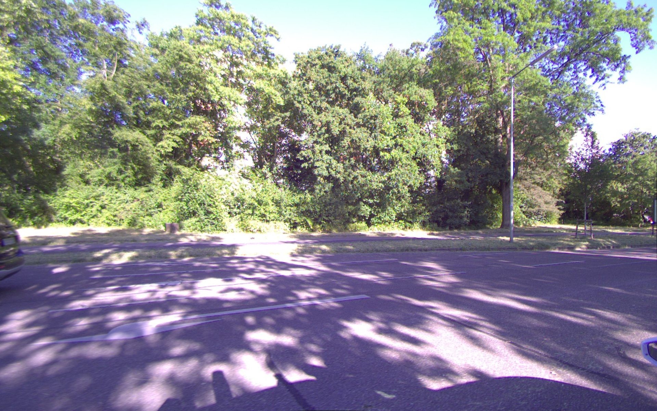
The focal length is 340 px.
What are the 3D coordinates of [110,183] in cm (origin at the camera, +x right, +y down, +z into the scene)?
(-1503, -159, 2297)

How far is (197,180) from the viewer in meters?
19.4

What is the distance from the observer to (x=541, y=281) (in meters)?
7.37

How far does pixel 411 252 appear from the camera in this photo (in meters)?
13.1

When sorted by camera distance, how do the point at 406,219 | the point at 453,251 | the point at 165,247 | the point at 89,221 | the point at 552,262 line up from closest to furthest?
the point at 552,262 < the point at 165,247 < the point at 453,251 < the point at 89,221 < the point at 406,219

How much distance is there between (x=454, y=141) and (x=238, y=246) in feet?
64.6

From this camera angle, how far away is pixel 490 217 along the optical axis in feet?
102

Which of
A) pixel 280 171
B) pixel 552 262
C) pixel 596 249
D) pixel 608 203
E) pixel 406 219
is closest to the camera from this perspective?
pixel 552 262

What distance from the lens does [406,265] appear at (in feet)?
31.7

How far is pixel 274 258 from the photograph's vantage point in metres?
10.6

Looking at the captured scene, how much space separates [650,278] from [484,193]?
27691mm

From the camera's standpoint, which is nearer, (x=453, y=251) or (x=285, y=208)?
(x=453, y=251)

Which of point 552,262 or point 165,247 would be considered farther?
point 165,247

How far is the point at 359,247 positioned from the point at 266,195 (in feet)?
30.2

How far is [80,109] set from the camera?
20.8 m

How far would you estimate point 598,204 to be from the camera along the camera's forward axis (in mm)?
56646

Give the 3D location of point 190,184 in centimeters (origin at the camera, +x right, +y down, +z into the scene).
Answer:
(-817, -130, 1952)

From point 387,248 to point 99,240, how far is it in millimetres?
11960

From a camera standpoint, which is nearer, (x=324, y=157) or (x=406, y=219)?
(x=324, y=157)

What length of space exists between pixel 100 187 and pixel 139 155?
131 inches

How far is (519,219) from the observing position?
121 feet

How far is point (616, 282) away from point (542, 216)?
36.0m

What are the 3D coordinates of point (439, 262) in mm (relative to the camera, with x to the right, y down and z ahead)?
(3335, 1604, 10376)
